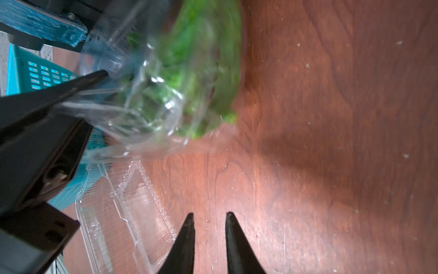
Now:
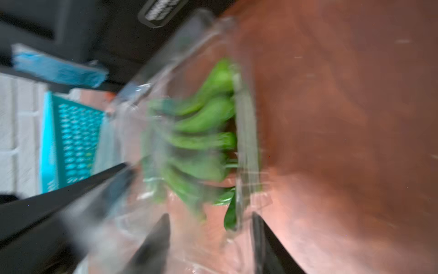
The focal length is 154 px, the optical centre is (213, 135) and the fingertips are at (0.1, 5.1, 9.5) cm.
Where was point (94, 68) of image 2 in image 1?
[71, 23]
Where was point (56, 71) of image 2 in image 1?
[24, 18]
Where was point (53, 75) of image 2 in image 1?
[20, 23]
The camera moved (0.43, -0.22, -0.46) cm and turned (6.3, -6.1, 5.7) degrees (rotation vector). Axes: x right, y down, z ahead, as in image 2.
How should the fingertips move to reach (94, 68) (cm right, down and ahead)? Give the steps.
Match in image 1: (71, 23)
Lens distortion: small
With the camera's turn undone = (71, 23) rotated by (-6.3, 6.1, -5.7) degrees = (98, 66)
Disparity in x = 98 − 94 = 4 px, too small to triangulate
Depth ≈ 17.0 cm
Right of the camera ≈ -13.2 cm
Down from the camera ≈ -6.9 cm
From the fingertips = (right, down, depth) − fingertips = (-13.2, -6.9, 17.0) − (0.1, 5.1, 9.5) = (-13.3, -12.0, 7.5) cm
Is that point where the fingertips would close? no
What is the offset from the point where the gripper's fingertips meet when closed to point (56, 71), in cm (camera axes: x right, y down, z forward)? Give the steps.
Match in image 1: (24, 18)
Lens distortion: small
With the camera's turn undone = (24, 18) rotated by (-6.3, 6.1, -5.7) degrees = (62, 68)
Disparity in x = 62 − 56 = 6 px, too small to triangulate
Depth ≈ 16.0 cm
Right of the camera ≈ -16.4 cm
Down from the camera ≈ -6.2 cm
From the fingertips = (right, down, depth) − fingertips = (-16.4, -6.2, 16.0) − (0.1, 5.1, 9.5) = (-16.5, -11.3, 6.5) cm
Is that point where the fingertips would close? no
